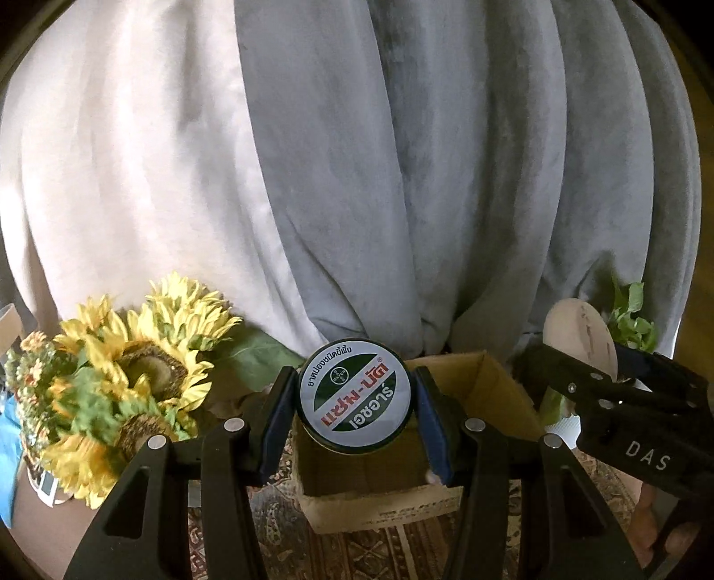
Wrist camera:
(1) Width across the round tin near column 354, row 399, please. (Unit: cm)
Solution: Approx. 4.5 centimetres.
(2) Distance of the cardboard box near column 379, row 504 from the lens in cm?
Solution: Approx. 17.7 centimetres.
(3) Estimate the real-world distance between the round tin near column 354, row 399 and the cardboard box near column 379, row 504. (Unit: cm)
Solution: Approx. 14.7 centimetres.
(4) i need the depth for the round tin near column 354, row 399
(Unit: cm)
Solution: Approx. 10.1 centimetres.
